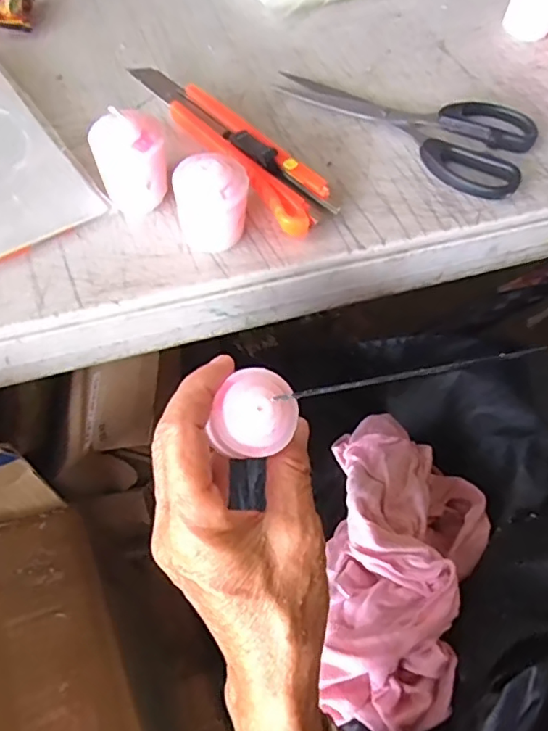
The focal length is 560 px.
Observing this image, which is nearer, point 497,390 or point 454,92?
point 454,92

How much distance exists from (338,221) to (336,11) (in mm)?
213

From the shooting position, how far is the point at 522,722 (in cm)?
25.1

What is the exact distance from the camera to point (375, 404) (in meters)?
0.51

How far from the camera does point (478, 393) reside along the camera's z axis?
18.75 inches

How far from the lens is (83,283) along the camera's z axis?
300 millimetres

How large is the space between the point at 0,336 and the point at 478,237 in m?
0.28

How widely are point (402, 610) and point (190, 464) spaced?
197mm

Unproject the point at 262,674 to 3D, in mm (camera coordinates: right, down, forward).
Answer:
(-4, 119, 217)

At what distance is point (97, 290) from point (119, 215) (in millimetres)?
53

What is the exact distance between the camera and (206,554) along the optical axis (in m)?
0.22

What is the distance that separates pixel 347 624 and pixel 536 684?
0.12m

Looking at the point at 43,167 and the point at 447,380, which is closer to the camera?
the point at 43,167

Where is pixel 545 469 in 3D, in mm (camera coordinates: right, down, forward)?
(206, 79, 427)

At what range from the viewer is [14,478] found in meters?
0.43

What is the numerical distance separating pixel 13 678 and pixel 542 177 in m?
0.49

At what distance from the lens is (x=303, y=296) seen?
331mm

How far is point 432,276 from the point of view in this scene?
0.36 metres

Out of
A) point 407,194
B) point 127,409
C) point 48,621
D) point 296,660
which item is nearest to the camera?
point 296,660

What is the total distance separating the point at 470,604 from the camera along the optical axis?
0.36 m

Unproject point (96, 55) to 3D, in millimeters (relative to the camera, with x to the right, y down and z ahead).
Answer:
(-127, -221, 402)

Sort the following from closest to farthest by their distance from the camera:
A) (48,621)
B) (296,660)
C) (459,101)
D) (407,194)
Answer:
(296,660) → (407,194) → (459,101) → (48,621)

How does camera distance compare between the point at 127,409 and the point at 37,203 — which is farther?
the point at 127,409
